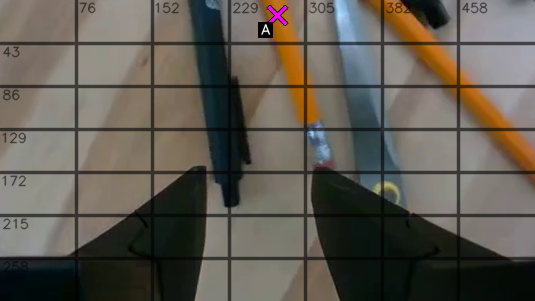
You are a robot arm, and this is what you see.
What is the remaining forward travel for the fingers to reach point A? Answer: 34 mm
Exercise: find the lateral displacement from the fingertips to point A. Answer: 7 mm right
